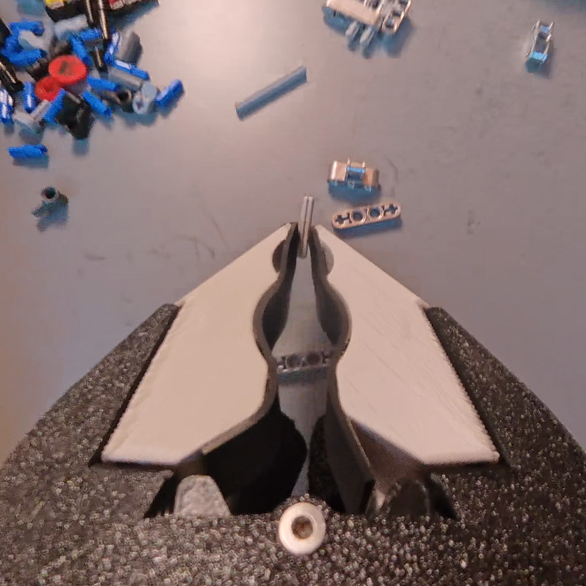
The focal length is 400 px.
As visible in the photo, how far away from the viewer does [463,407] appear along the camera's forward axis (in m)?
0.073

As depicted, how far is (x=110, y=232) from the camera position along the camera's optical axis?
0.182m

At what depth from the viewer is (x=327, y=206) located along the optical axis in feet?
0.601

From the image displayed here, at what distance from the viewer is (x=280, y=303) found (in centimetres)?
10.7

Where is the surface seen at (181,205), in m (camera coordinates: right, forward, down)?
(-0.050, 0.183, -0.041)

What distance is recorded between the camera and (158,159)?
7.37 inches

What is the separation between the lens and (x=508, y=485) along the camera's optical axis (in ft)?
0.201

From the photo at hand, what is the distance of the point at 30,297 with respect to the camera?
17.7 centimetres

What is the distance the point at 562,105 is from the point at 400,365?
0.191 m

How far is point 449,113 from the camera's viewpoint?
7.48 inches

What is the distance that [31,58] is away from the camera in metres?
0.190

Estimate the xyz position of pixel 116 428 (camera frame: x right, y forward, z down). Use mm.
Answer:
(-30, 71, 22)

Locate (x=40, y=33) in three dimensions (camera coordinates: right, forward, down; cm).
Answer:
(-12.3, 19.5, -12.8)
